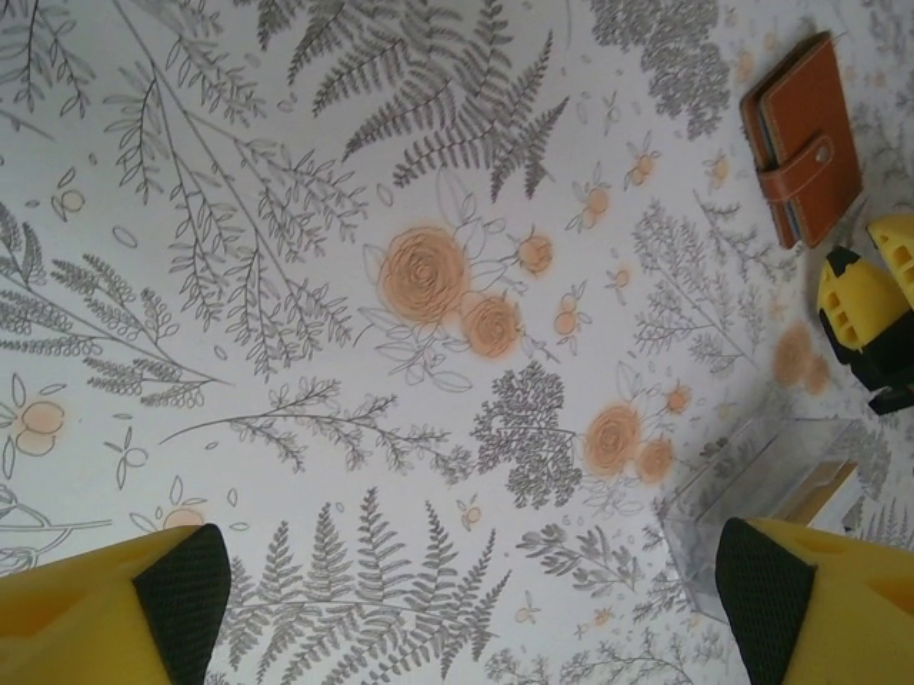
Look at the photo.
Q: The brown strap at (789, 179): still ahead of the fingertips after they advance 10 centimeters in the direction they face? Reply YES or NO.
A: YES.
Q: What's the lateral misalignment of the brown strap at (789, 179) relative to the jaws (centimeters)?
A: 18.6 centimeters to the right.
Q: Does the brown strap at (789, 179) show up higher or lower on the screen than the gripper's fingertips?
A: Higher.
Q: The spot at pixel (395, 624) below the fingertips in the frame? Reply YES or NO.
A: YES.
